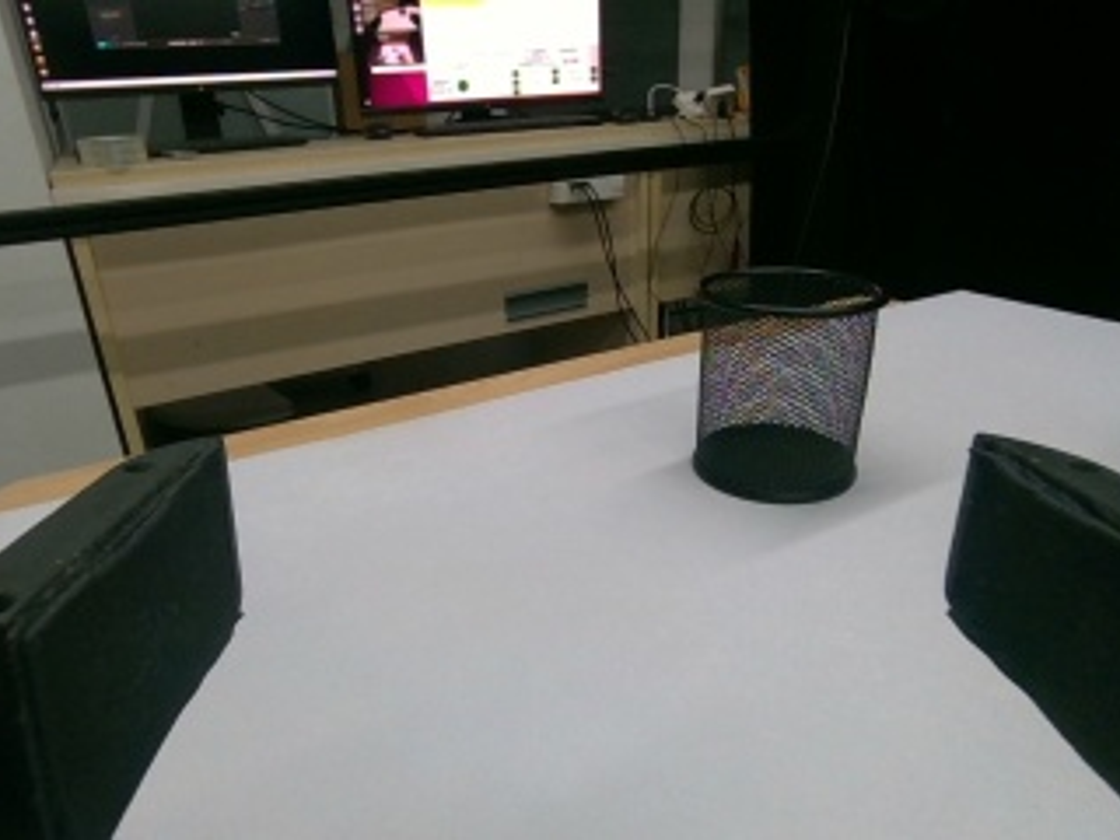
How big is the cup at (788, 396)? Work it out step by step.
Actual span ≈ 12.4 cm
Edge pixels: (784, 502), (793, 268)
Span in pixels = √((793 − 784)² + (502 − 268)²) = 234 px
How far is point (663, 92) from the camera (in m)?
1.863
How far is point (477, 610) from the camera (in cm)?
30.6
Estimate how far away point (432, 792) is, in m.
0.225
